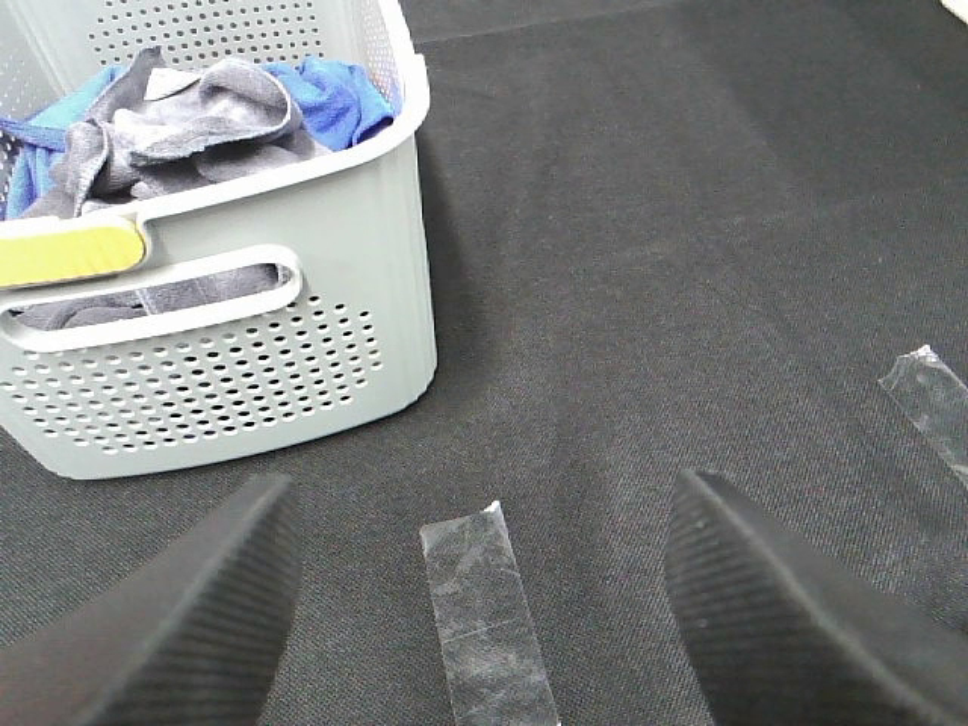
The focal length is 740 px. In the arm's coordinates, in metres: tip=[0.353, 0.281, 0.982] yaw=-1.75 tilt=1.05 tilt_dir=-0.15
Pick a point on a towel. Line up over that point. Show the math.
Towel: pixel (197, 117)
Spot straight below the gripper: below the picture
Error right in the picture ≈ -0.180 m
Error up in the picture ≈ 0.340 m
Picture right, in the arm's axes = (cos(yaw), sin(yaw)) = (cos(-1.75), sin(-1.75)) = (-0.178, -0.984)
Picture up, in the arm's axes = (-sin(yaw), cos(yaw)) = (0.984, -0.178)
Move = error right · picture right + error up · picture up = -0.180 · (-0.178, -0.984) + 0.340 · (0.984, -0.178) = (0.367, 0.117) m
Goal = tip + move = (0.353, 0.281) + (0.367, 0.117) = (0.720, 0.398) m
Distance to move = √(0.367² + 0.117²) = 0.385 m
Lined up before moving (within 0.02 m)? 0.385 ≥ 0.02, so no
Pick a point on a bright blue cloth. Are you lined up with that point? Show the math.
Bright blue cloth: pixel (345, 88)
Spot straight below the gripper: below the picture
Error right in the picture ≈ -0.098 m
Error up in the picture ≈ 0.398 m
Picture right, in the arm's axes = (cos(yaw), sin(yaw)) = (cos(-1.75), sin(-1.75)) = (-0.178, -0.984)
Picture up, in the arm's axes = (-sin(yaw), cos(yaw)) = (0.984, -0.178)
Move = error right · picture right + error up · picture up = -0.098 · (-0.178, -0.984) + 0.398 · (0.984, -0.178) = (0.409, 0.026) m
Goal = tip + move = (0.353, 0.281) + (0.409, 0.026) = (0.762, 0.307) m
Distance to move = √(0.409² + 0.026²) = 0.410 m
Lined up (within 0.02 m)? 0.410 ≥ 0.02, so no
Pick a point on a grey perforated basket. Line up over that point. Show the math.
Grey perforated basket: pixel (288, 377)
Spot straight below the gripper: below the picture
Error right in the picture ≈ -0.102 m
Error up in the picture ≈ 0.166 m
Picture right, in the arm's axes = (cos(yaw), sin(yaw)) = (cos(-1.75), sin(-1.75)) = (-0.178, -0.984)
Picture up, in the arm's axes = (-sin(yaw), cos(yaw)) = (0.984, -0.178)
Move = error right · picture right + error up · picture up = -0.102 · (-0.178, -0.984) + 0.166 · (0.984, -0.178) = (0.182, 0.071) m
Goal = tip + move = (0.353, 0.281) + (0.182, 0.071) = (0.535, 0.352) m
Distance to move = √(0.182² + 0.071²) = 0.195 m
Lined up before moving (within 0.02 m)? 0.195 ≥ 0.02, so no
